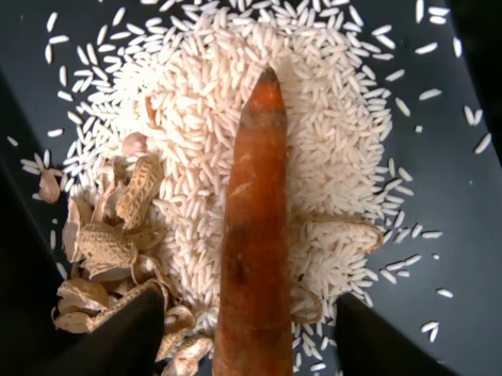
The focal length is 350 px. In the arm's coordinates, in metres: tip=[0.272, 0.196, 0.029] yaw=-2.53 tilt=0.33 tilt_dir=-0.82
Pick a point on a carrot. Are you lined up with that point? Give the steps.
Carrot: at (253, 329)
Spot straight below the gripper: (247, 302)
Gap right in the picture ≈ 0.002 m
Gap up in the picture ≈ -0.008 m
Picture right, in the arm's axes = (cos(yaw), sin(yaw)) = (cos(-2.53), sin(-2.53)) = (-0.819, -0.574)
Picture up, in the arm's axes = (-sin(yaw), cos(yaw)) = (0.574, -0.819)
Move = gap right × picture right + gap up × picture up = 0.002 × (-0.819, -0.574) + (-0.008) × (0.574, -0.819) = (-0.006, 0.005) m
New position = tip + move = (0.272, 0.196) + (-0.006, 0.005) = (0.266, 0.201) m
Length of the move = √((-0.006)² + 0.005²) = 0.008 m
Lined up (within 0.02 m)? 0.008 < 0.02, so yes
